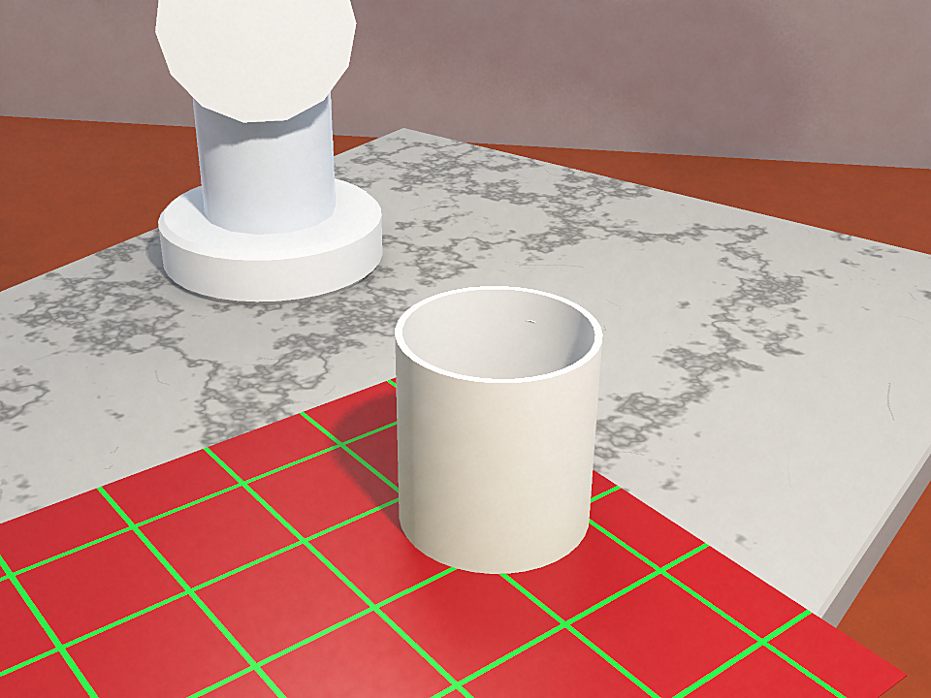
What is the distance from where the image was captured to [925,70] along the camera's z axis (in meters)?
3.457

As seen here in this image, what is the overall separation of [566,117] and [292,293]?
10.122ft

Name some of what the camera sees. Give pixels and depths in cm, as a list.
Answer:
- mug (496, 437): 45.9 cm

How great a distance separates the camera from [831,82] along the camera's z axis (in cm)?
351.4

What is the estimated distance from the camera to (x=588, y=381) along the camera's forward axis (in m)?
0.469

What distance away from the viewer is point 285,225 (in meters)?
0.717

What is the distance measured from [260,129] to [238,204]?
50 mm

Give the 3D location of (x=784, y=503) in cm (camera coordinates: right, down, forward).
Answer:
(14.5, 7.1, 53.8)

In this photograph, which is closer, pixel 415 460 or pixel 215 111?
pixel 415 460

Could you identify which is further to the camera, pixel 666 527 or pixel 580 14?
pixel 580 14

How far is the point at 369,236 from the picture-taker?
731 millimetres

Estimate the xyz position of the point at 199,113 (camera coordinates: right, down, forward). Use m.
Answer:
(-0.158, -0.139, 0.699)

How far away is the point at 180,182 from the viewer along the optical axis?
3.434m

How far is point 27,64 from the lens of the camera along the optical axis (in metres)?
3.868

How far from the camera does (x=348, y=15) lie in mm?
646

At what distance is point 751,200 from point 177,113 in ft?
6.113

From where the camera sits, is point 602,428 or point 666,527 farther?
point 602,428

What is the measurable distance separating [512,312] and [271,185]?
0.785 feet
